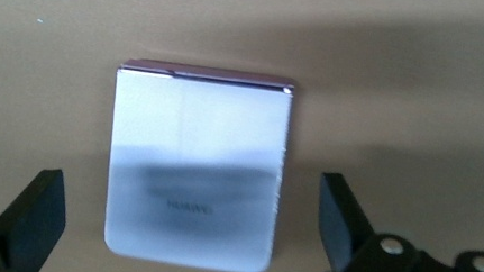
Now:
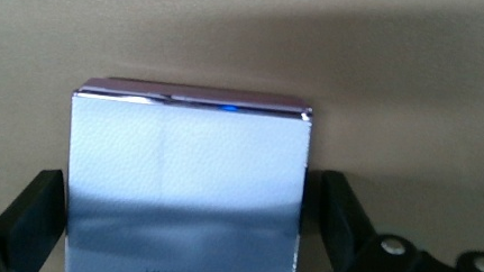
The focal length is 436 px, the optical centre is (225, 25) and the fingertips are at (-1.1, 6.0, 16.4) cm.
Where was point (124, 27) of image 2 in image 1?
[154, 22]
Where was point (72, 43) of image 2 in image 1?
[114, 33]
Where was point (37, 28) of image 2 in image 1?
[87, 22]
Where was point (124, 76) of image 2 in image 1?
[153, 59]
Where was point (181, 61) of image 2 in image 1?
[197, 48]
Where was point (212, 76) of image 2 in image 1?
[221, 61]
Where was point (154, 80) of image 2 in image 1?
[176, 62]
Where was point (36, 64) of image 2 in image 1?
[85, 49]
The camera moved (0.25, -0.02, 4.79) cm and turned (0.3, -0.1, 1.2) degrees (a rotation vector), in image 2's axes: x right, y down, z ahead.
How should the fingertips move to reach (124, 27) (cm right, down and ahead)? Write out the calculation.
Same point in image 1: (154, 22)
Lens distortion: small
With the camera's turn undone = (154, 22) rotated by (-0.3, 0.1, -1.2) degrees = (155, 26)
Disparity in x = 155 − 124 = 31 px
Pixels from centre = 155 − 225 = -70 px
Depth = (focal length × move right − pixels from centre × move ahead) / disparity = (436 × 0.25 − (-70) × 4.79) / 31 = (109 − (-335.3)) / 31 = 444.3 / 31 = 14.3 cm
Right of the camera = (x − centre x) × depth / focal length = (124 − 225) × 14.3 / 436 = -3.3 cm
Down from the camera = (y − centre y) × depth / focal length = (27 − 25) × 14.3 / 436 = 0.1 cm
From the fingertips = (right, down, depth) − fingertips = (-3.3, 0.1, 14.3) − (-1.1, 6.0, 16.4) = (-2.2, -5.9, -2.1) cm
Would the fingertips close on that exact spot? no
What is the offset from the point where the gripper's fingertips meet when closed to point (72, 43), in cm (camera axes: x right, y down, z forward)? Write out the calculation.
Same point in image 1: (114, 33)
Lens distortion: small
With the camera's turn undone = (114, 33) rotated by (-0.3, 0.1, -1.2) degrees = (115, 38)
Disparity in x = 115 − 72 = 43 px
Pixels from centre = 115 − 225 = -110 px
Depth = (focal length × move right − pixels from centre × move ahead) / disparity = (436 × 0.25 − (-110) × 4.79) / 43 = (109 − (-526.9)) / 43 = 635.9 / 43 = 14.8 cm
Right of the camera = (x − centre x) × depth / focal length = (72 − 225) × 14.8 / 436 = -5.2 cm
Down from the camera = (y − centre y) × depth / focal length = (43 − 25) × 14.8 / 436 = 0.6 cm
From the fingertips = (right, down, depth) − fingertips = (-5.2, 0.6, 14.8) − (-1.1, 6.0, 16.4) = (-4.1, -5.4, -1.6) cm
Would the fingertips close on that exact spot? no
